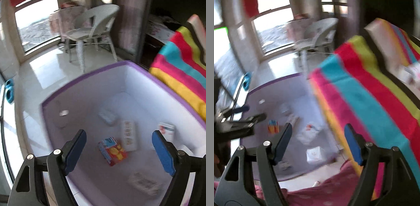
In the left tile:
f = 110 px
(1) Depth estimate for the long white box located at (129, 136), please. Roughly is fine. Answer in a sentence.
Solution: Seen from the camera, the long white box located at (129, 136) lies at a depth of 235 millimeters.
(2) What's the minimum gripper opening that fits around the long white box located at (129, 136)? Roughly is fine. Answer in a sentence.
Solution: The true width of the long white box located at (129, 136) is 37 millimeters.
(3) Compute the depth of the striped cloth located at (205, 91) in camera coordinates. Roughly is fine. Answer in a sentence.
Solution: The striped cloth located at (205, 91) is at a depth of 167 millimeters.
(4) Please report the distance between the lens and the purple-rimmed white bin located at (154, 80). Roughly is fine. Answer in a sentence.
Solution: The purple-rimmed white bin located at (154, 80) is at a depth of 223 millimeters.
